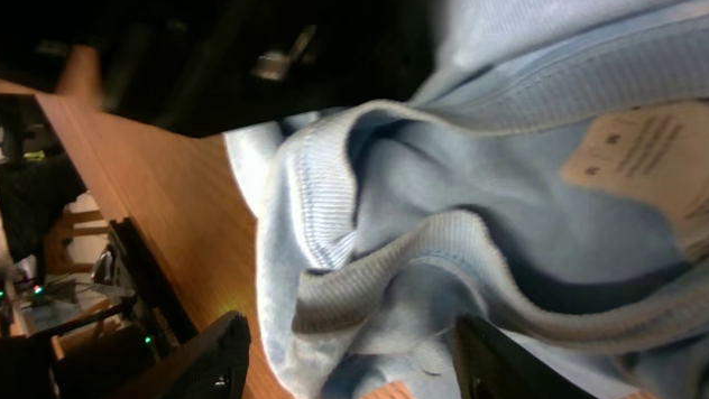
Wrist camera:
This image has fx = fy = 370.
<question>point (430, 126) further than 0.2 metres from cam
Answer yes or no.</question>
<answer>no</answer>
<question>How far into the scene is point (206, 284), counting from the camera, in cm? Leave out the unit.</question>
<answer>30</answer>
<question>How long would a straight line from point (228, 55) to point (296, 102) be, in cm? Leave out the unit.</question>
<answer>2</answer>
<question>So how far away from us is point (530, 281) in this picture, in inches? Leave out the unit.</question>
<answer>4</answer>
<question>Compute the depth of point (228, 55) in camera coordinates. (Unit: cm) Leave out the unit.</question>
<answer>7</answer>
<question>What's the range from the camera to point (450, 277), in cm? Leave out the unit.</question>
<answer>11</answer>
